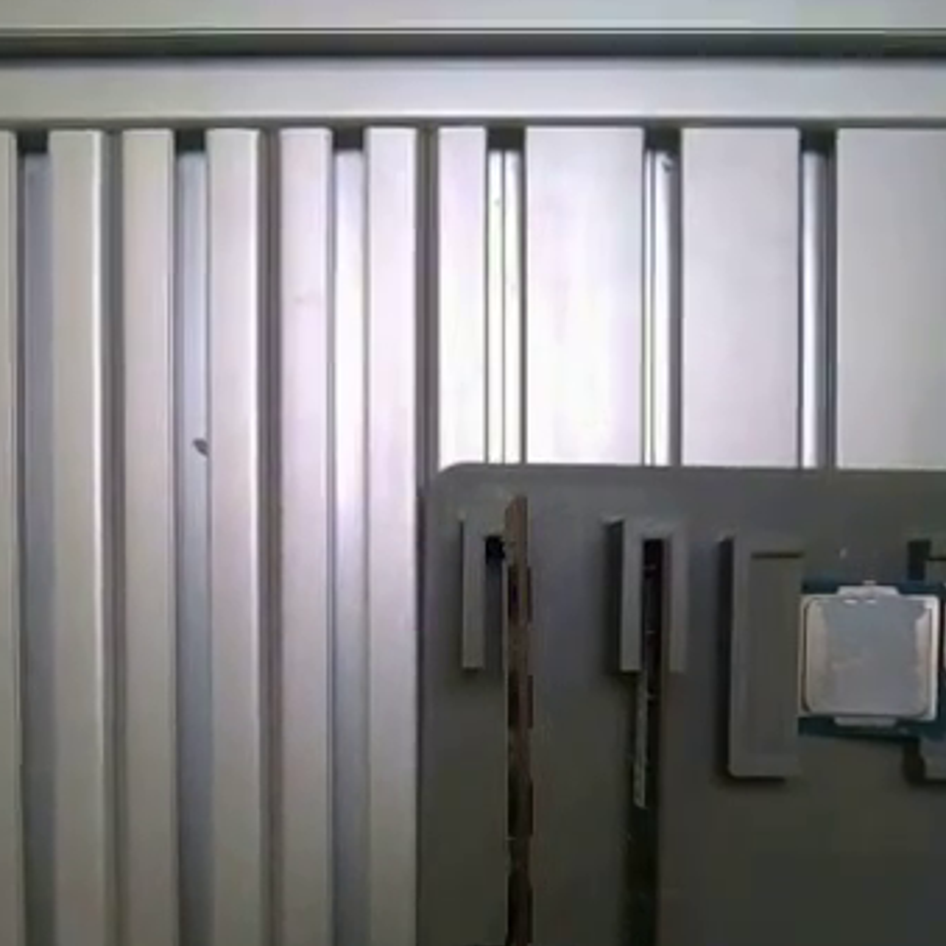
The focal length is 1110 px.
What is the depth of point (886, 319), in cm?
27.6
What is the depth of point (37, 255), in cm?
27.9
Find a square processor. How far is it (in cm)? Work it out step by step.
Location: (874, 643)
Opposite edges: (872, 735), (875, 584)
Size in pixels = √((875 − 872)² + (735 − 584)²) = 151 px
True size ≈ 3.6 cm
Depth = focal length × true size ÷ size in pixels = 1110 × 3.6 ÷ 151 = 26.5 cm
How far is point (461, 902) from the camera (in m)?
0.274
